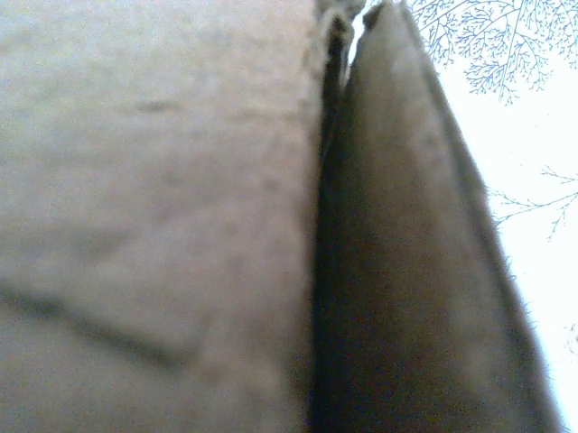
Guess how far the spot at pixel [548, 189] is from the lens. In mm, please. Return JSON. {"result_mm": 136}
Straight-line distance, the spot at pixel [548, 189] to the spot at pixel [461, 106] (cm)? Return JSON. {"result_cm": 4.8}
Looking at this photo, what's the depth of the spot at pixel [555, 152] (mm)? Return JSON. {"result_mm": 133}
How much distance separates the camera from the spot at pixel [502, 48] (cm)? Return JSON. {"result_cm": 12.7}
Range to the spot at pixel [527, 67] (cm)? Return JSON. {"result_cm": 12.8}
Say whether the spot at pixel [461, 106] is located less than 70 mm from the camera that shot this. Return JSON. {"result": false}
